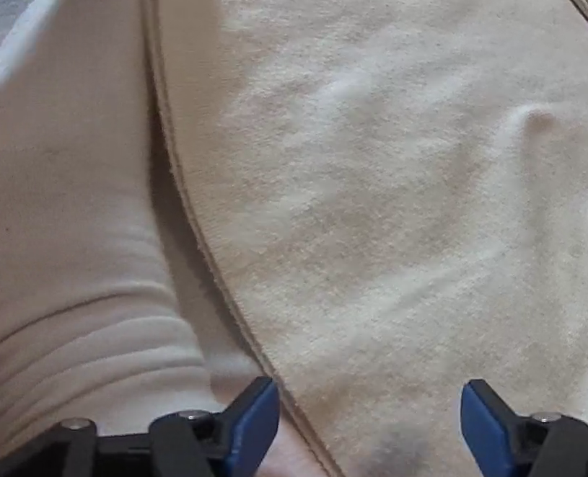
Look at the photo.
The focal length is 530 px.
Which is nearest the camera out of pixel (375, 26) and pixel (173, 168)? pixel (173, 168)
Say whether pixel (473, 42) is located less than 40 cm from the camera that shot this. yes
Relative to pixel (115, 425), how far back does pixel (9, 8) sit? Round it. about 9 cm
